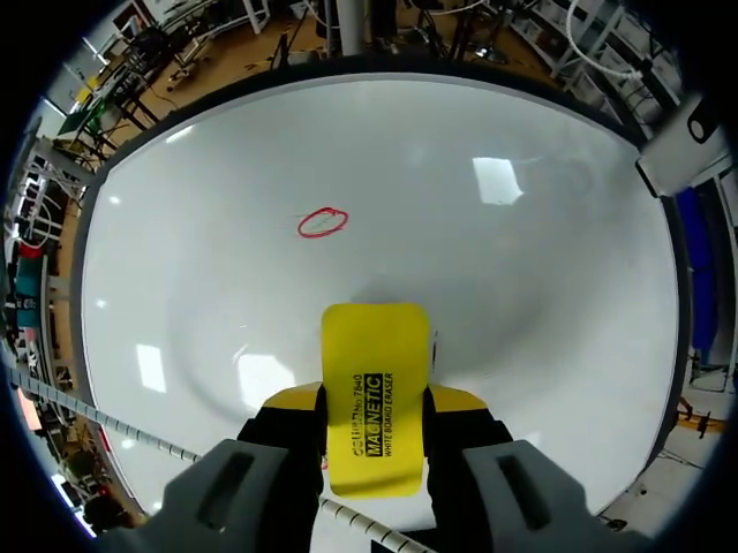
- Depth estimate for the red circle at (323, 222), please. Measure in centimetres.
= 14.8
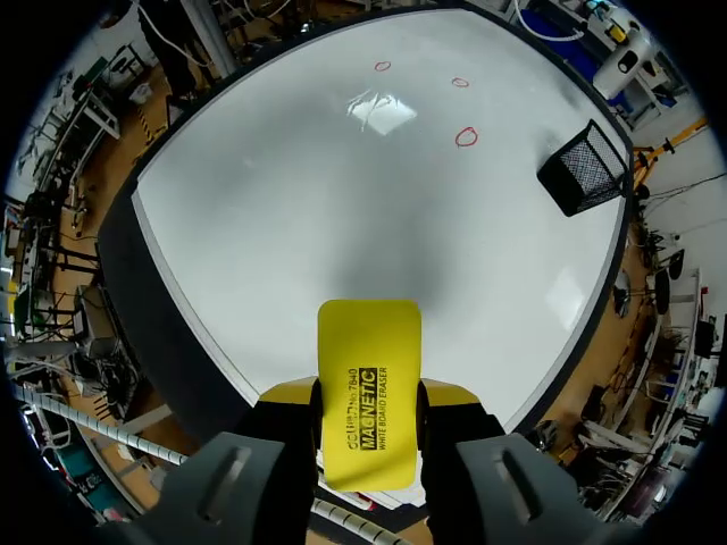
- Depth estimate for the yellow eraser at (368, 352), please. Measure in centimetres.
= 9.8
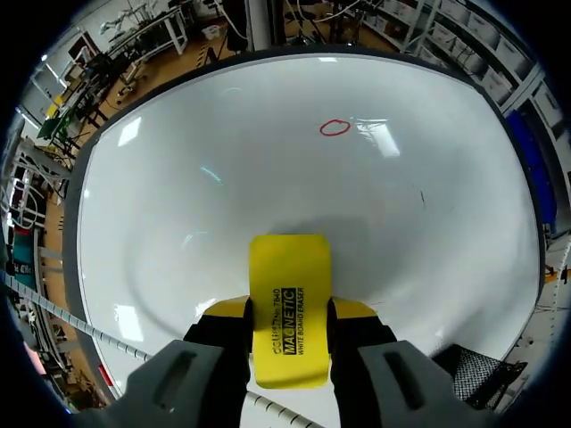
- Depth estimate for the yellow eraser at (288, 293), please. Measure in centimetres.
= 9.6
